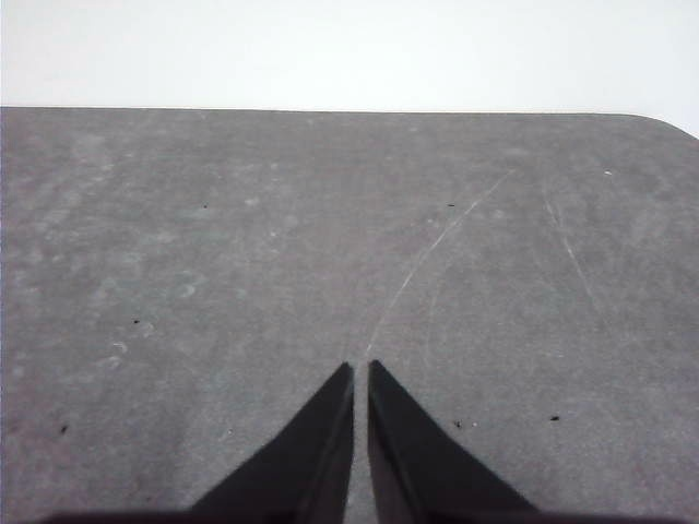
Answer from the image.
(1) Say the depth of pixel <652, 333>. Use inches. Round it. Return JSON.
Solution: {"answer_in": 13}
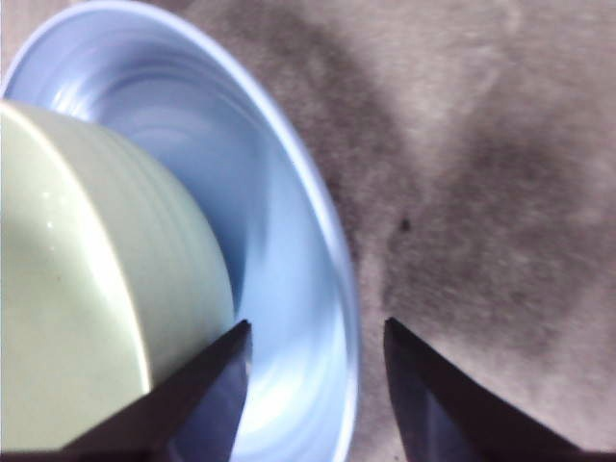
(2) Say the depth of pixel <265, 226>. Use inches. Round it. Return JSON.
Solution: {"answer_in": 6}
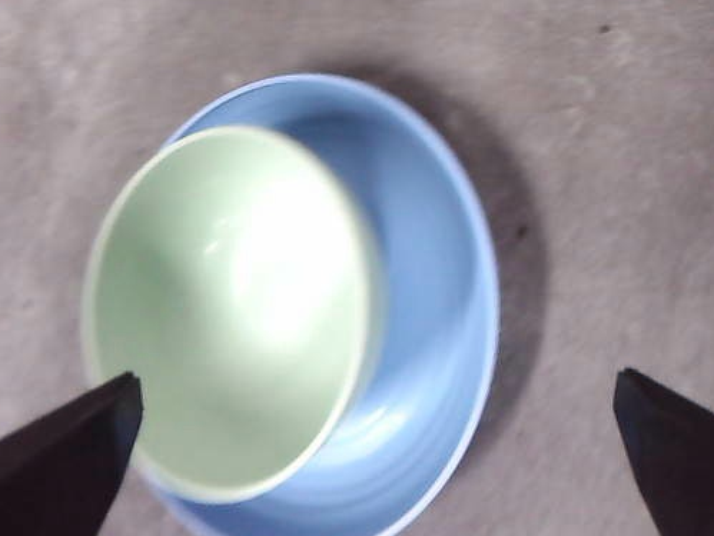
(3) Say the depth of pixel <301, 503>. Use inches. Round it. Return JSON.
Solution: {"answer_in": 11}
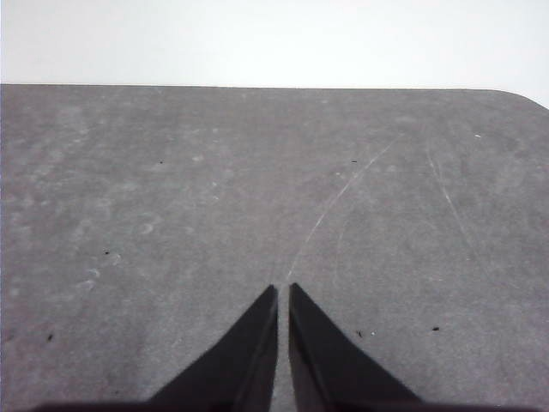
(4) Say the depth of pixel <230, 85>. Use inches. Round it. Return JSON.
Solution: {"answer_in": 27}
